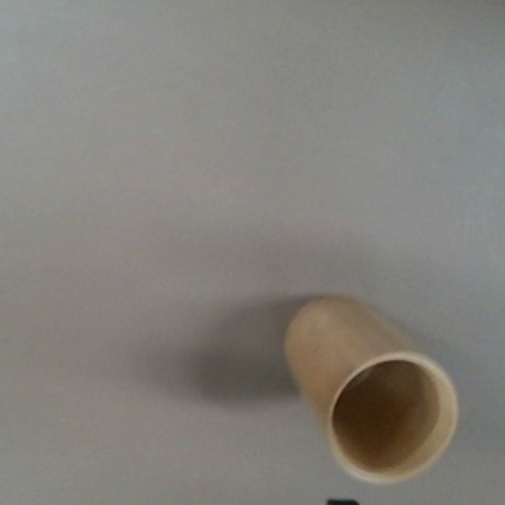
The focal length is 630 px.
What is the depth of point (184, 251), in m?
0.464
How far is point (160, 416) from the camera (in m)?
0.498
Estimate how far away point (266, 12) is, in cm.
42.3
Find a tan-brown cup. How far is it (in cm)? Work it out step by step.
Position in the image: (338, 357)
Opposite edges: (316, 413), (423, 355)
Apparent size = √((423 − 316)² + (413 − 355)²) = 122 px
Actual size ≈ 7.2 cm
Depth = focal length × actual size / apparent size = 630 × 7.2 / 122 = 37.2 cm
